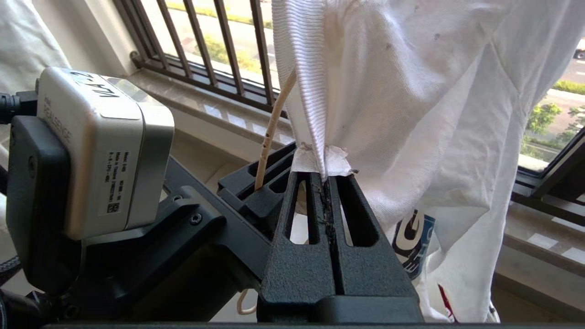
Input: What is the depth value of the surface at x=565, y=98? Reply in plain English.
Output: 0.59 m from the camera.
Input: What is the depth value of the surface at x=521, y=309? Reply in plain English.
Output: 0.79 m from the camera.
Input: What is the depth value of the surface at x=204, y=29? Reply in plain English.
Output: 0.94 m from the camera.
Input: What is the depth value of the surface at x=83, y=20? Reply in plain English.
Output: 1.05 m from the camera.
